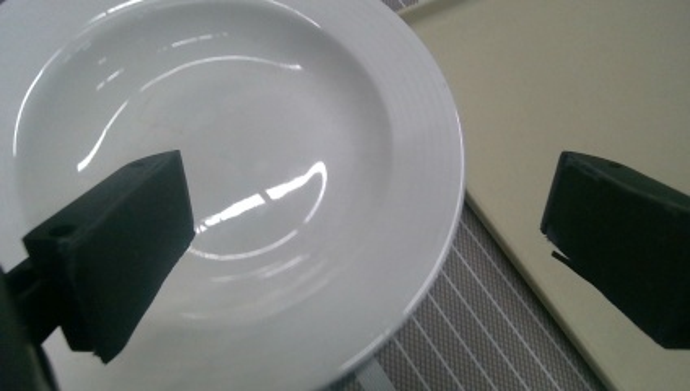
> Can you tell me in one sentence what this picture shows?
A shiny white plate sits beside a flat beige item on a striped grey surface, with two dark gripper fingers reaching in from the sides.
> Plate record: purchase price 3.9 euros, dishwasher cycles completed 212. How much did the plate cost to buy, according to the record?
The plate cost 3.9 euros.
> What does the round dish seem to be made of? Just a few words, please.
Glazed ceramic or porcelain
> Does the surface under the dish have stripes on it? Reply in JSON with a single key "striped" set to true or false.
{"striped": true}
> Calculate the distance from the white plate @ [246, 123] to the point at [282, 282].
About 8.1 cm
